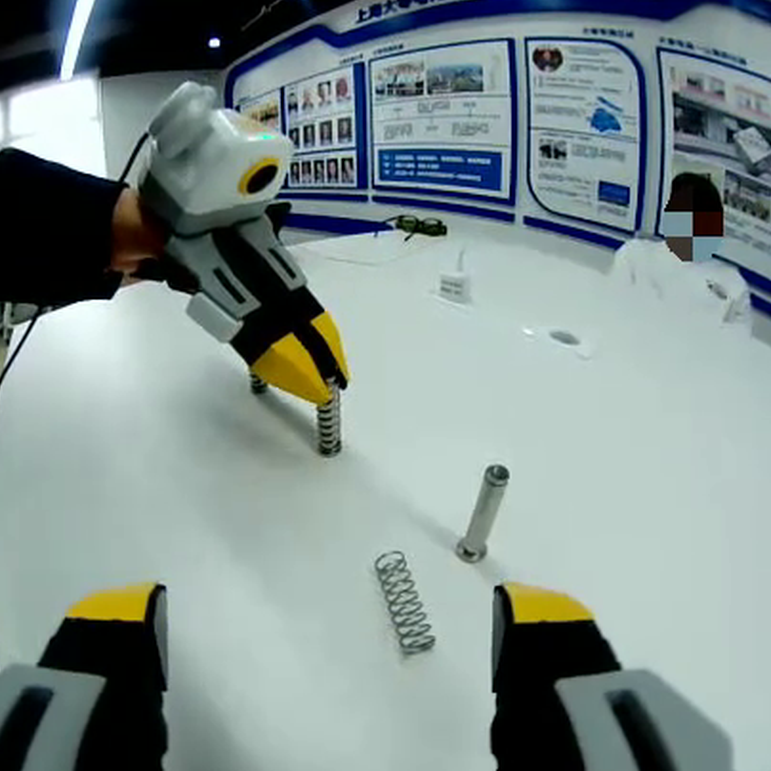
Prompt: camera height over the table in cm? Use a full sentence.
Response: The lens's height over the table is 17.4 cm.

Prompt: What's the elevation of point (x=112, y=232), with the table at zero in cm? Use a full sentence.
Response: Measured up from the table, point (x=112, y=232) is at 15.3 cm.

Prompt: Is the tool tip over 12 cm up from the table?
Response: No

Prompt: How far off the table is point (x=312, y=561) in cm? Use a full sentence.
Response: Point (x=312, y=561) is 0.0 cm above the table.

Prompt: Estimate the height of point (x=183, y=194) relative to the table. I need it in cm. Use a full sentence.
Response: Measured up from the table, point (x=183, y=194) is at 17.0 cm.

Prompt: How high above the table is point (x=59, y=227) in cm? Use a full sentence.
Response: Point (x=59, y=227) is 16.6 cm above the table.

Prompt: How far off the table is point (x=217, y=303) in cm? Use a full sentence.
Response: Measured up from the table, point (x=217, y=303) is at 10.9 cm.

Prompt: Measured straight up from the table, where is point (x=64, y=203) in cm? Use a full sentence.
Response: Measured up from the table, point (x=64, y=203) is at 18.1 cm.

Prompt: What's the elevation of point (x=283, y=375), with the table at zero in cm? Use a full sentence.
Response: Point (x=283, y=375) is 6.7 cm above the table.

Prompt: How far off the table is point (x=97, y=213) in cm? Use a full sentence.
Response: Measured up from the table, point (x=97, y=213) is at 16.8 cm.

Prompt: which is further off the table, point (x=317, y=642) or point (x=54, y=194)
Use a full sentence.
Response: Of point (x=317, y=642) and point (x=54, y=194), point (x=54, y=194) is higher.

